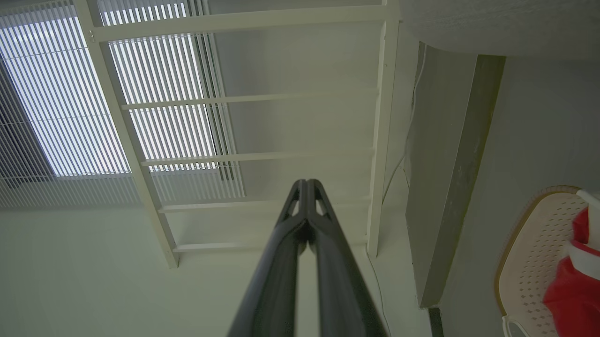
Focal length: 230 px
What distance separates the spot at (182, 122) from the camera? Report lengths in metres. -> approximately 0.842 m
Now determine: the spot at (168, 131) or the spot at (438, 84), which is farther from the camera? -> the spot at (168, 131)
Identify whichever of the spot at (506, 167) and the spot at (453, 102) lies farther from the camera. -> the spot at (453, 102)
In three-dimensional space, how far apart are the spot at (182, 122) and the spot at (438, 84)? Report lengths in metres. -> approximately 0.837 m
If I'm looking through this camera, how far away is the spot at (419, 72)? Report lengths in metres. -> approximately 0.693 m
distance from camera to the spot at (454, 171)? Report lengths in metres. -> approximately 0.660 m
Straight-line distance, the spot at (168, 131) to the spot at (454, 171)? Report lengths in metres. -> approximately 0.969 m
